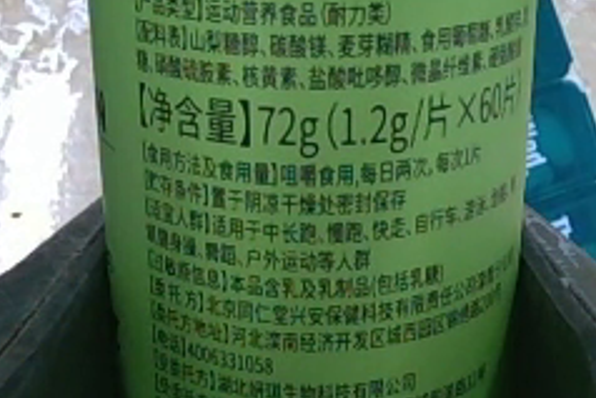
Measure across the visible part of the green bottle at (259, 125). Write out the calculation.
Real size ≈ 4.5 cm
Edge pixels: (98, 125), (524, 125)
Size in pixels = 524 - 98 = 426 px
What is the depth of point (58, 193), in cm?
27.5
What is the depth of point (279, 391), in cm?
10.0
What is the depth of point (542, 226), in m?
0.127
